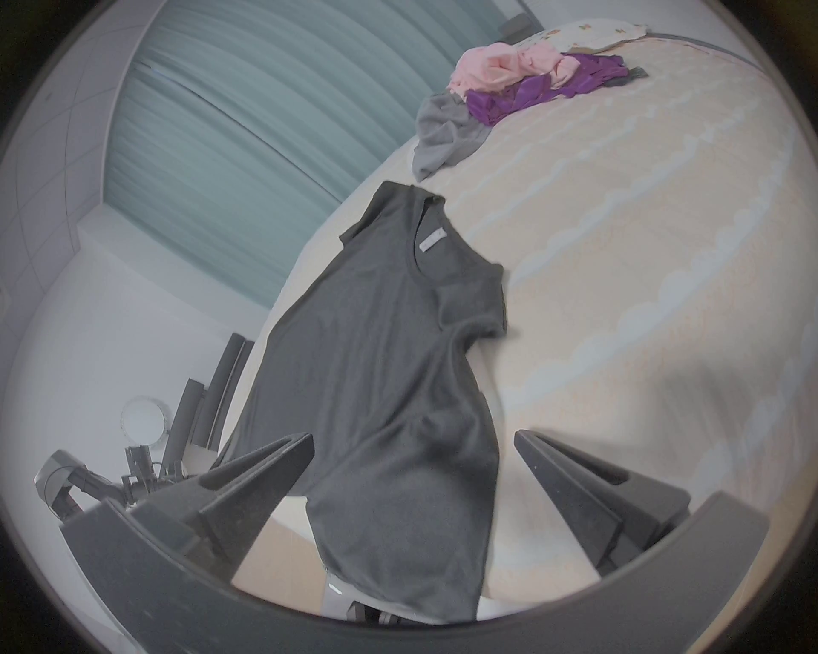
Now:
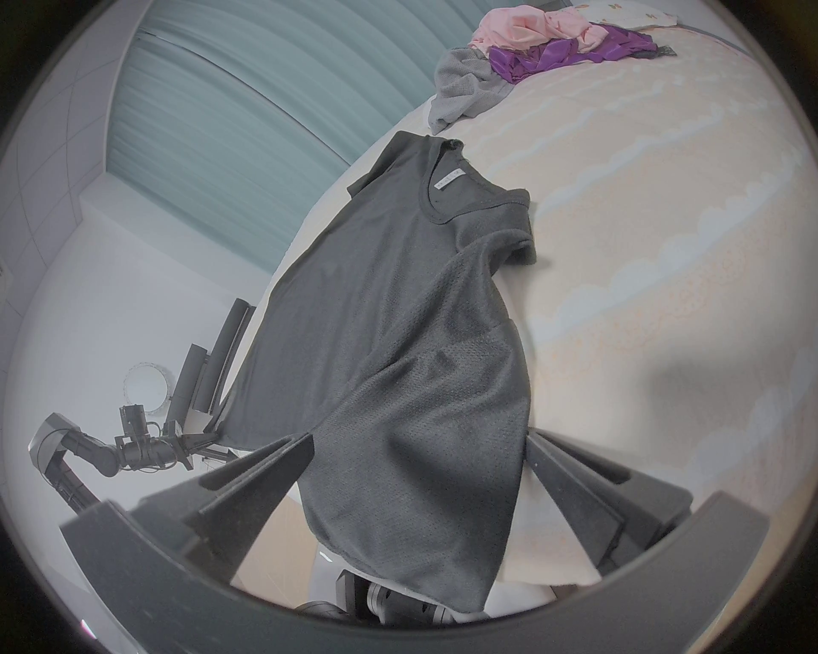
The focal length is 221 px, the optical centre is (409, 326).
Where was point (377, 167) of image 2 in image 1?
[366, 217]
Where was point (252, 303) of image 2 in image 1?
[248, 338]
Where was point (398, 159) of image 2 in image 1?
[386, 209]
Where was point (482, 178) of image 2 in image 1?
[462, 241]
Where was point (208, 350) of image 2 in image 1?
[206, 385]
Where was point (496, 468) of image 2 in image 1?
[475, 512]
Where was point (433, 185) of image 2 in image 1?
[418, 245]
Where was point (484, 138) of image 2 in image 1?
[463, 193]
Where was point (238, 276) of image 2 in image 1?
[235, 310]
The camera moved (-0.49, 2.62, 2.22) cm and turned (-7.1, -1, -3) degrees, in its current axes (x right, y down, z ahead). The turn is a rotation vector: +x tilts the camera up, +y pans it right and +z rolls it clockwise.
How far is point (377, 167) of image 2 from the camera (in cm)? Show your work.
Match in image 1: (366, 217)
Lens distortion: too large to triangulate
Estimated depth ~ 34.3 cm
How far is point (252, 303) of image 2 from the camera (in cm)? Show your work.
Match in image 1: (248, 338)
Lens distortion: too large to triangulate
Estimated depth ~ 214.9 cm
